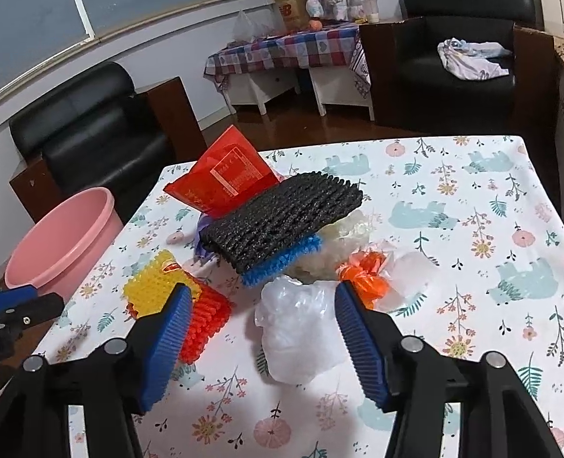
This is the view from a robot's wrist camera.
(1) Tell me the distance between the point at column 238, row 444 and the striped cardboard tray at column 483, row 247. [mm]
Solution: Not in the image.
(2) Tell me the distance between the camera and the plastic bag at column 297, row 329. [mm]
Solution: Roughly 149 mm.
